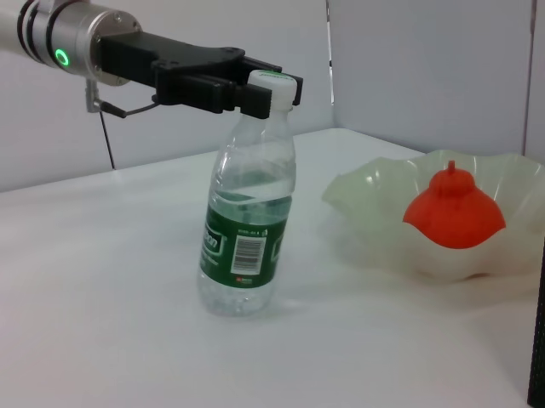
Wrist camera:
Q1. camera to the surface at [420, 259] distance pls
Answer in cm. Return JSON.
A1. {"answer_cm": 39.7}

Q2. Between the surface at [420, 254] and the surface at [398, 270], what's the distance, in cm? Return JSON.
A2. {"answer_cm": 5.1}

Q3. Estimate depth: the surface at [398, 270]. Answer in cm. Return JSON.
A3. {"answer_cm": 43.9}

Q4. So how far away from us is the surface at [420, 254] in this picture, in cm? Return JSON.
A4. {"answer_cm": 39.1}

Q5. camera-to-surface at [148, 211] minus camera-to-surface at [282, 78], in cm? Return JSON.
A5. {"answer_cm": 29.9}

